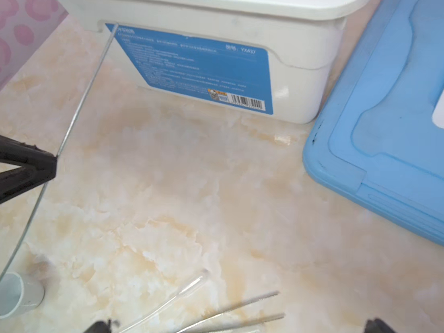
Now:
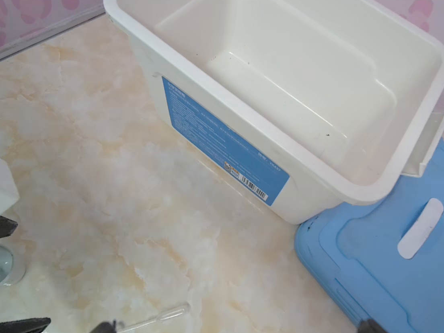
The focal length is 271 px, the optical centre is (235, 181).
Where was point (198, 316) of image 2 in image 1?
[219, 278]
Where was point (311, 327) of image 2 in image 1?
[351, 248]
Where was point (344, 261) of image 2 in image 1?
[368, 161]
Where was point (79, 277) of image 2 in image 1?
[93, 279]
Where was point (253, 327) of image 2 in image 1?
[283, 269]
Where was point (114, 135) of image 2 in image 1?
[90, 135]
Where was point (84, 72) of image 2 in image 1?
[49, 91]
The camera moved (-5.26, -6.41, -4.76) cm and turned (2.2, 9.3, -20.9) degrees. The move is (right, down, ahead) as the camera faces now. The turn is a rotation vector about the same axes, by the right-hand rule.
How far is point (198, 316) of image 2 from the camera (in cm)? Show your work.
Same point in image 1: (219, 278)
Lens distortion: small, but non-square pixels can throw off triangulation
Depth by eye ≈ 32.3 cm
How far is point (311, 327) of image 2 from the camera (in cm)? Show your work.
Same point in image 1: (351, 248)
Lens distortion: small, but non-square pixels can throw off triangulation
Depth by eye ≈ 33.5 cm
